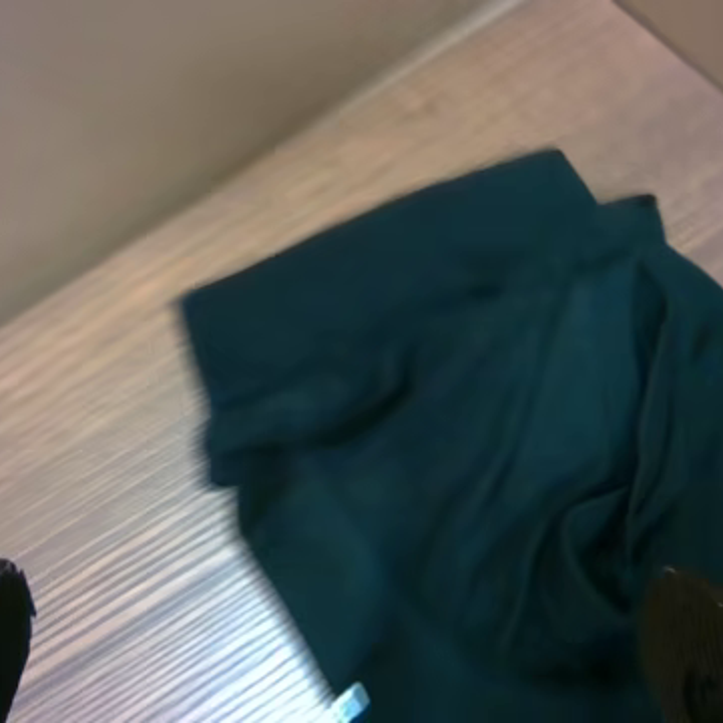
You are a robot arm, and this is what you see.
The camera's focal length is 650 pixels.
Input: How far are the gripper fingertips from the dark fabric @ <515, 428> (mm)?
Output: Roughly 184 millimetres.
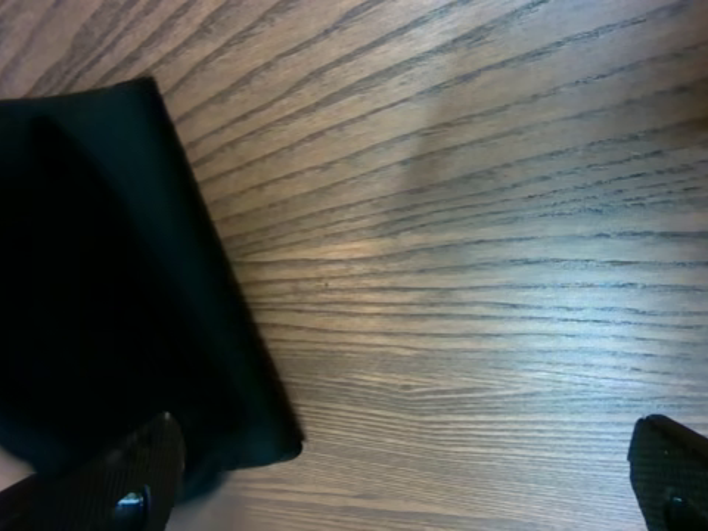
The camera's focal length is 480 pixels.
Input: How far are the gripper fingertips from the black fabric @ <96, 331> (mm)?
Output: Roughly 223 millimetres.
